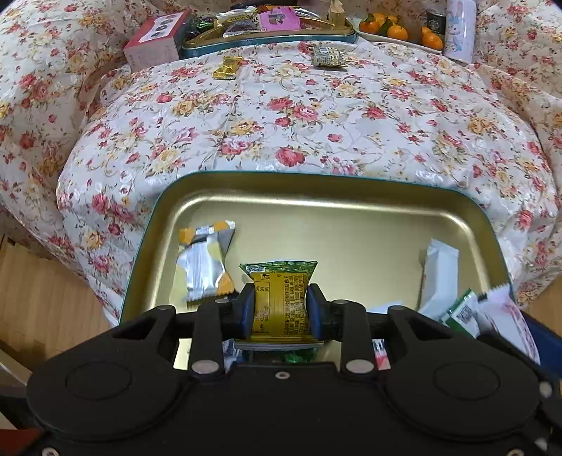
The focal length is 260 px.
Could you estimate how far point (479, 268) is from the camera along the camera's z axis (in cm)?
20.2

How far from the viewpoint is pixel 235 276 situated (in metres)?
0.21

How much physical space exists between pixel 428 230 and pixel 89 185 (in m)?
0.37

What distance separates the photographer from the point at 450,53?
0.35m

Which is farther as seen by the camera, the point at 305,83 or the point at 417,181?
the point at 305,83

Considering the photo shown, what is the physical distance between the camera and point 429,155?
231mm

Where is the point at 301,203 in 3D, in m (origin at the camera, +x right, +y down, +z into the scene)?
(0.017, -0.023, 0.238)

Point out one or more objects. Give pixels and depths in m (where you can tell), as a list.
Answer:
- wrapped snack [203, 259]: 0.195 m
- box [154, 40]: 0.316 m
- packet [438, 270]: 0.184 m
- bottle [458, 29]
- fruit plate [397, 35]: 0.354 m

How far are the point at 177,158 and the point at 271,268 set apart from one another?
16.8 cm

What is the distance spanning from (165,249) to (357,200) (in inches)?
7.06

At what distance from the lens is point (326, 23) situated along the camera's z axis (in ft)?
1.14

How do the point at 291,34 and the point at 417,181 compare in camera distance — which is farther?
the point at 291,34

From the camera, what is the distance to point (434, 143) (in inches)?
9.40

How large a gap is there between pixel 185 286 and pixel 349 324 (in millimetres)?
142

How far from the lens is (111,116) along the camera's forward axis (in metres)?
0.30

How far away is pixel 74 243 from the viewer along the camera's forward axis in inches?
10.41

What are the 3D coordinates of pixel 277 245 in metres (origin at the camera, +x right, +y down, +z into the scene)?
(-0.005, 0.014, 0.221)

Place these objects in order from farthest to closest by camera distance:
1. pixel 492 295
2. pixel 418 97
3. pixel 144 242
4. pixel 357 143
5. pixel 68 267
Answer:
pixel 68 267, pixel 418 97, pixel 357 143, pixel 144 242, pixel 492 295
